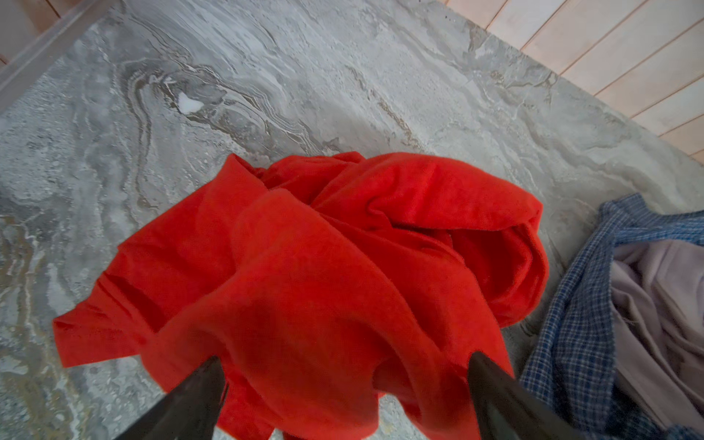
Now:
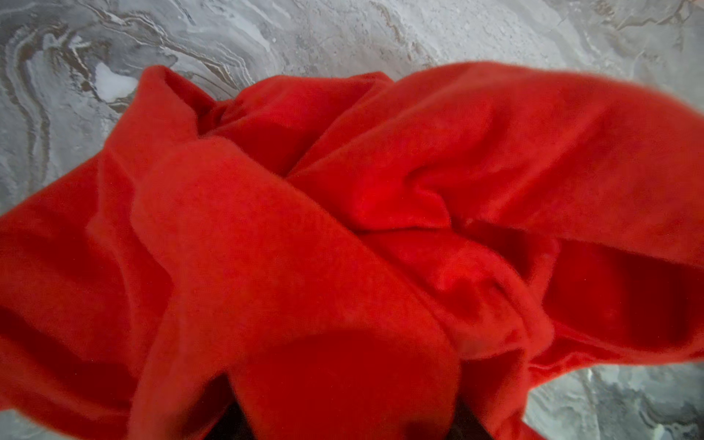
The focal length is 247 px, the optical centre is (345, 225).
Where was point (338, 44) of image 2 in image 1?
[324, 88]
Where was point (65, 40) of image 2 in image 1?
[161, 79]
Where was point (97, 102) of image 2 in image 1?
[179, 114]
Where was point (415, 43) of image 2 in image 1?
[372, 90]
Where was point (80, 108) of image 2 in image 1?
[169, 117]
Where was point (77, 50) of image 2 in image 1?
[168, 84]
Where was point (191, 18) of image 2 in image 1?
[236, 70]
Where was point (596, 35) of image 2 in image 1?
[491, 90]
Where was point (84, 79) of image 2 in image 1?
[171, 101]
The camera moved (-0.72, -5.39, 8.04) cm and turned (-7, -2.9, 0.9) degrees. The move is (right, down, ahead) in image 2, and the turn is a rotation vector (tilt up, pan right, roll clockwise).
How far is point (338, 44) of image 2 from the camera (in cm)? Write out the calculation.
Match in image 1: (324, 88)
Lens distortion: small, but non-square pixels can throw off triangulation
Depth ≈ 15.7 cm
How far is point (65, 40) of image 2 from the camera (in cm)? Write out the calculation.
Match in image 1: (161, 79)
Lens distortion: small, but non-square pixels can throw off triangulation
Depth ≈ 12.7 cm
